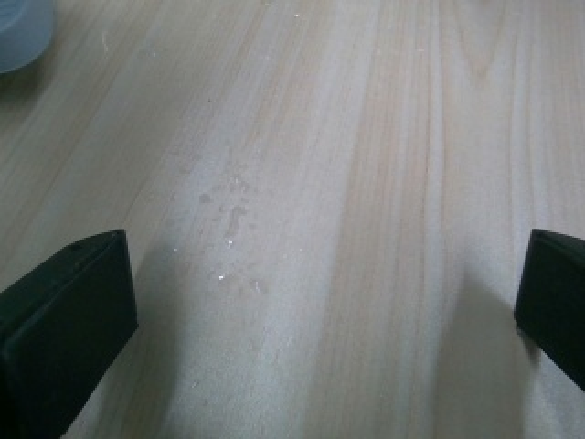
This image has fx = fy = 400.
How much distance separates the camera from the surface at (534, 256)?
0.075 metres
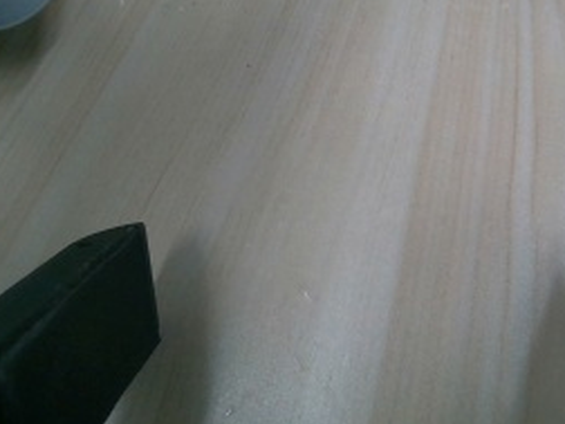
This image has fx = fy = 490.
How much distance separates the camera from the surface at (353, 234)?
0.109 metres
